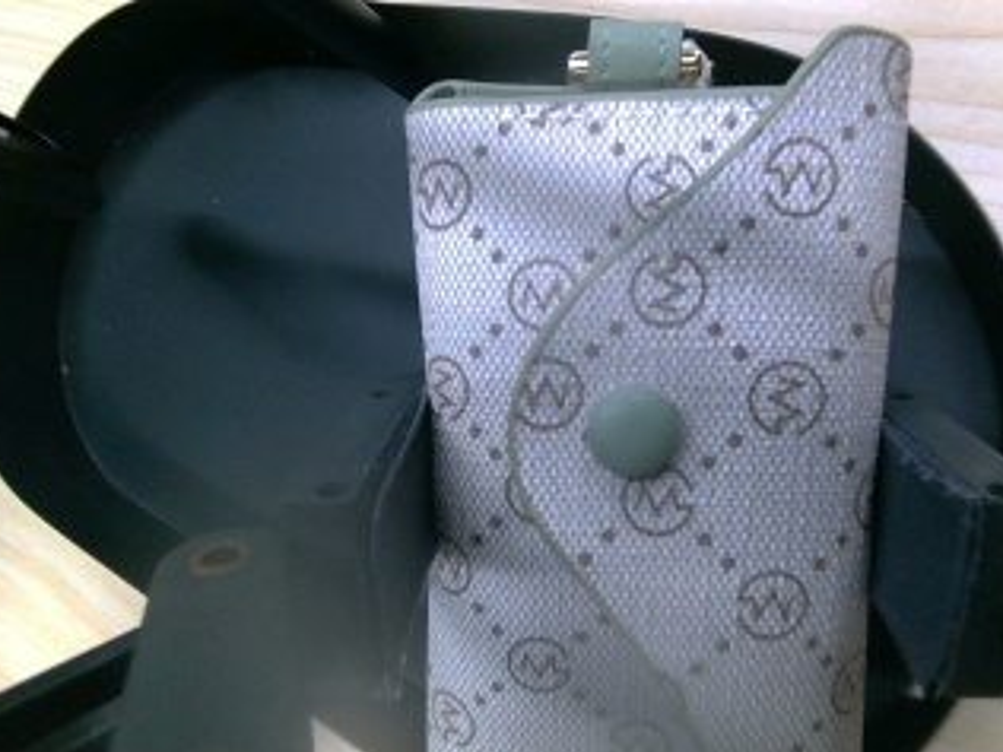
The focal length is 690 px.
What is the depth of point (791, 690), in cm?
8.3
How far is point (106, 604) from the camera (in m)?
0.217
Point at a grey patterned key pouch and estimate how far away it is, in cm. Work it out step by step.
Pixel: (658, 217)
Endpoints: (430, 391), (880, 391)
Span in the image = 880 - 430 = 450 px
Real span ≈ 5.3 cm
Depth = focal length × real span / span in the image = 690 × 5.3 / 450 = 8.1 cm
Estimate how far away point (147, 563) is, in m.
0.186
